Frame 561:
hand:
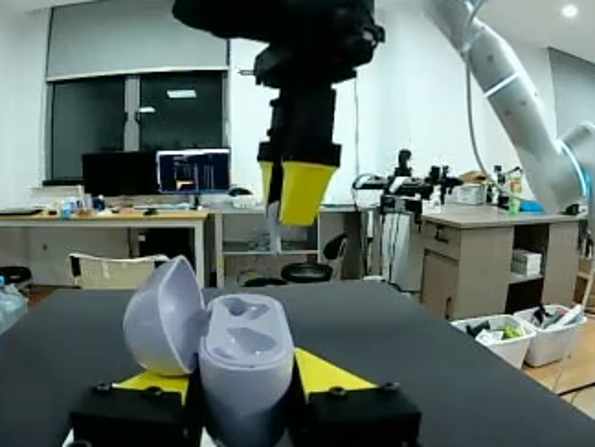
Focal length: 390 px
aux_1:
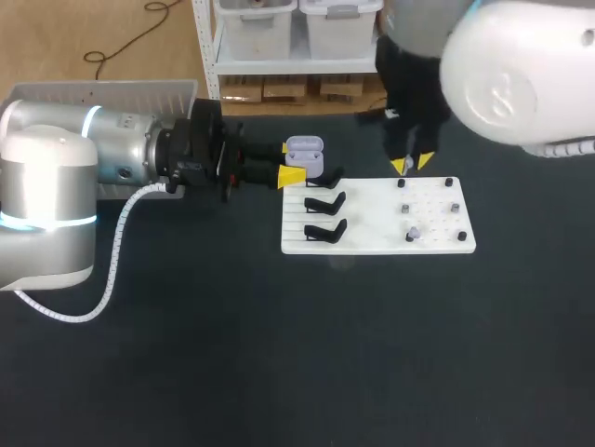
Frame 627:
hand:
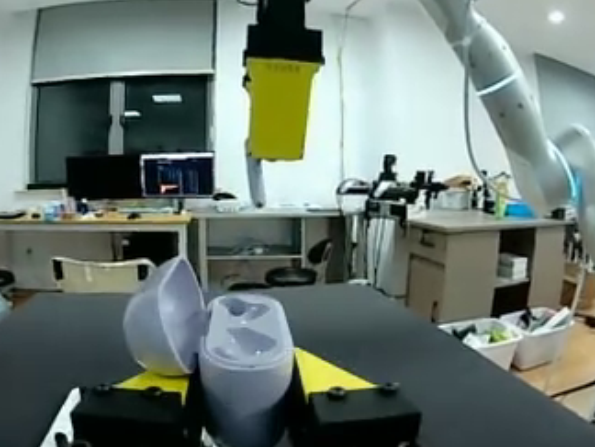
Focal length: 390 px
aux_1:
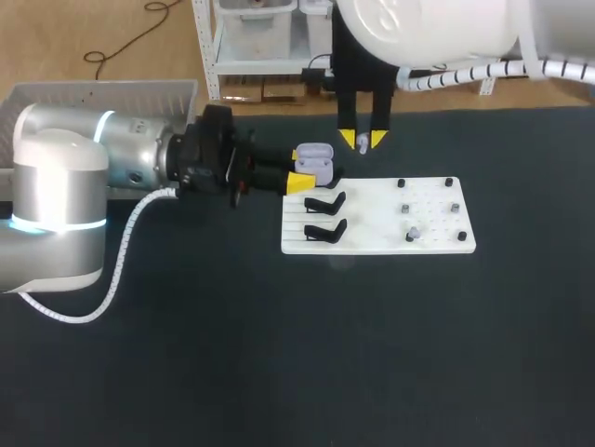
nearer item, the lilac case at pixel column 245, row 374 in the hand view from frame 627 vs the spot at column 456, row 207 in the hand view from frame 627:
The lilac case at pixel column 245, row 374 in the hand view from frame 627.
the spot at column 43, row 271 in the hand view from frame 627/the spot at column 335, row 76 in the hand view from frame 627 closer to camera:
The spot at column 43, row 271 in the hand view from frame 627.
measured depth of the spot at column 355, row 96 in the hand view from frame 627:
2.94 metres.
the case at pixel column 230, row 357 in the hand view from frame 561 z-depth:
0.08 metres.
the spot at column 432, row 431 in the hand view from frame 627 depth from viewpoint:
0.30 metres.
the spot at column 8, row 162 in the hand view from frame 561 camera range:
2.34 metres.
